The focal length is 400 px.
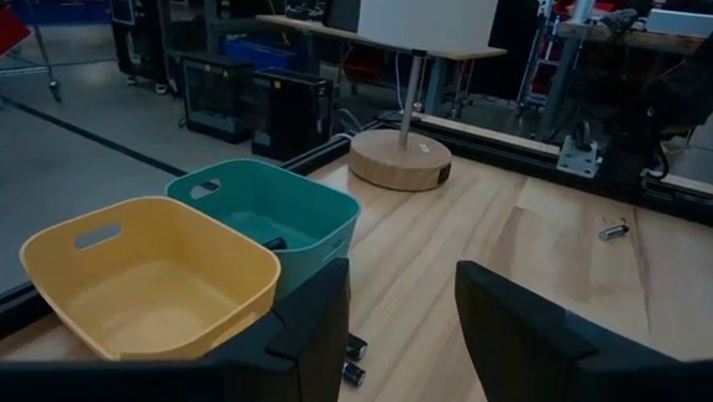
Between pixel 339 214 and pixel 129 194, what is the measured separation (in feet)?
6.844

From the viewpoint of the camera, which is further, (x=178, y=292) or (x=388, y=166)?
(x=388, y=166)

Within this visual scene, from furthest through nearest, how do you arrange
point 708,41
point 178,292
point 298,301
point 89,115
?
1. point 89,115
2. point 708,41
3. point 178,292
4. point 298,301

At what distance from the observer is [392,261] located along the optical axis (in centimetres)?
37.9

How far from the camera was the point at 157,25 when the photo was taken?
3.483m

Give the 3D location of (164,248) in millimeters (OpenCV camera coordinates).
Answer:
(-157, 39, 330)

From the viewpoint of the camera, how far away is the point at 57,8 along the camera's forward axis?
4045mm

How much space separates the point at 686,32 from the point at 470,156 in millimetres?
2105

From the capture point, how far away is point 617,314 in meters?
0.338

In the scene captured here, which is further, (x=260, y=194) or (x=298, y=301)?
(x=260, y=194)

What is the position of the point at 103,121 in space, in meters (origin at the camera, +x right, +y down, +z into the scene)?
(-1.877, -0.586, 2.988)

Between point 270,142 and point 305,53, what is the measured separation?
941mm

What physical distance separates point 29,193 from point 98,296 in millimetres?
2274

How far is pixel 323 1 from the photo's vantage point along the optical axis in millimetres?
3038

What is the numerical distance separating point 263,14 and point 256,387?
3.977m

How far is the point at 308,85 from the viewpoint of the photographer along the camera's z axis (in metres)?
2.406

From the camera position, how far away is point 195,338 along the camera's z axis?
0.679ft

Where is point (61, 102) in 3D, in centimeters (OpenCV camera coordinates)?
(-240.3, -80.4, 328.4)

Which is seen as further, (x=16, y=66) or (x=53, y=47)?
(x=53, y=47)

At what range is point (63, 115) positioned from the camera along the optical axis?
3.042m

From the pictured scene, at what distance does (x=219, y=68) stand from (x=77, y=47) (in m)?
2.647

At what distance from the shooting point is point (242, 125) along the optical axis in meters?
2.813

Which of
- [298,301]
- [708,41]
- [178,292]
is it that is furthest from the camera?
[708,41]
